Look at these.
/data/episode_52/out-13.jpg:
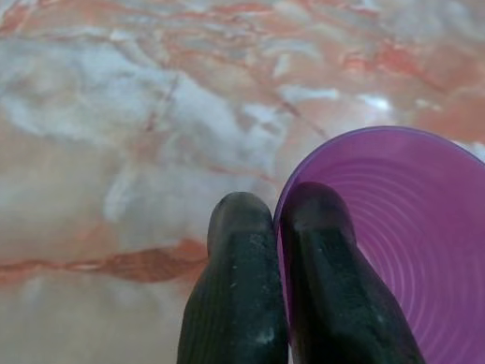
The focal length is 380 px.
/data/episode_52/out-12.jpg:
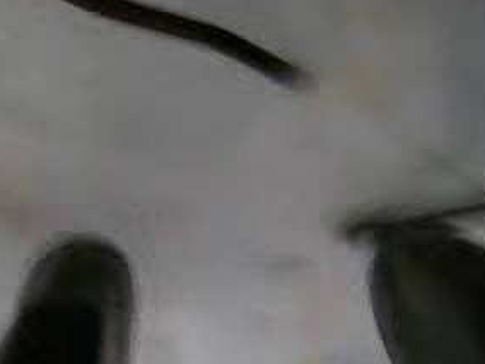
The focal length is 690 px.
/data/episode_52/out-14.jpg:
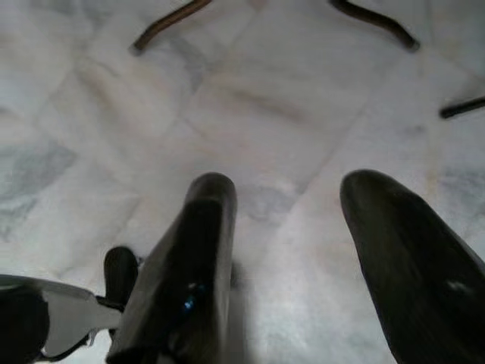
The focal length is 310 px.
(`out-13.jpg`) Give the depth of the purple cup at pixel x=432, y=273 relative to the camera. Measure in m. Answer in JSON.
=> {"value_m": 0.123}
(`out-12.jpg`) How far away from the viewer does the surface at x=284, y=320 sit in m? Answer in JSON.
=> {"value_m": 0.662}
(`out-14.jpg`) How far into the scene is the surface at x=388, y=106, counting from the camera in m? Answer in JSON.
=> {"value_m": 0.663}
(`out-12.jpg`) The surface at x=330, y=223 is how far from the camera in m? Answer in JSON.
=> {"value_m": 0.692}
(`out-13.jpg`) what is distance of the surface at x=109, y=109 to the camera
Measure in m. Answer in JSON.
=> {"value_m": 0.212}
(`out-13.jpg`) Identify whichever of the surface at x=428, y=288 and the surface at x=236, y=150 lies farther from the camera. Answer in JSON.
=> {"value": "surface at x=236, y=150"}
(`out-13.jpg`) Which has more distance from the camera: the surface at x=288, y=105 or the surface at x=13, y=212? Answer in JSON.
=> {"value": "surface at x=288, y=105"}
